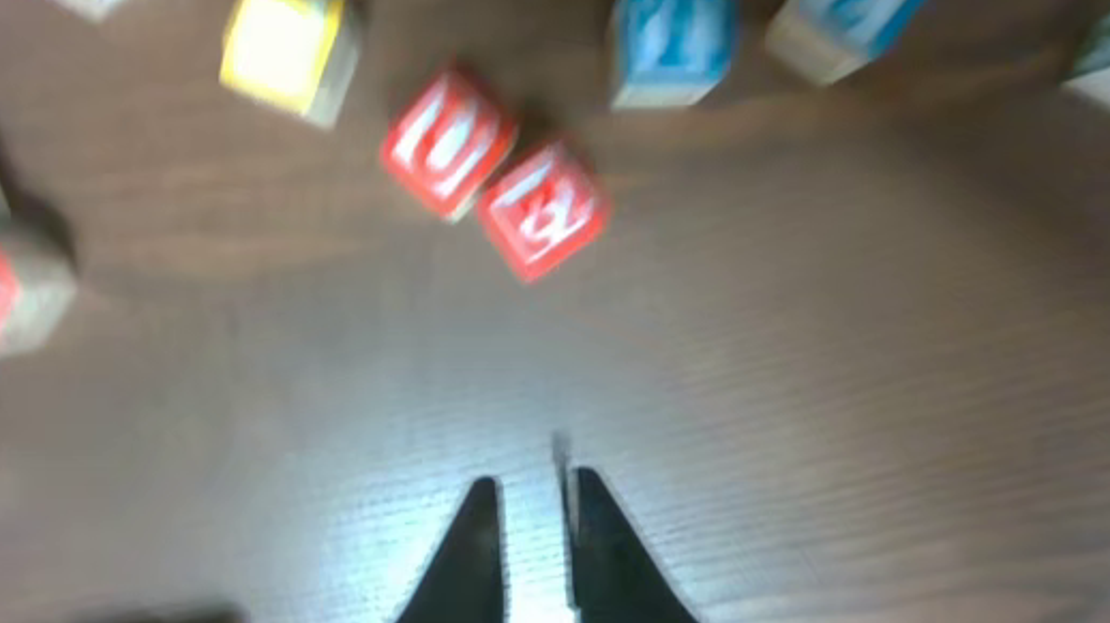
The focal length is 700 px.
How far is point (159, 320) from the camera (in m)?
0.243
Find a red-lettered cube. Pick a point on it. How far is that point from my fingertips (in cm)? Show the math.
Where the fingertips would meet: pixel (516, 536), depth: about 9.5 cm
Red-lettered cube: pixel (541, 210), depth: about 21.3 cm
Ahead = object depth - fingertip depth = 21.3 - 9.5 = 11.8 cm
Right of the fingertips: about 0.7 cm
Down from the fingertips: about -5.6 cm
Straight-line distance = sqrt(ahead^2 + right^2 + down^2) = sqrt(11.8^2 + 0.7^2 + (-5.6)^2) = 13.1 cm
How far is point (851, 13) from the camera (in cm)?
21.1
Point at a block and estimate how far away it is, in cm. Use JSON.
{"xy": [841, 20], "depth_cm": 21.1}
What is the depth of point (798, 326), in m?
0.246
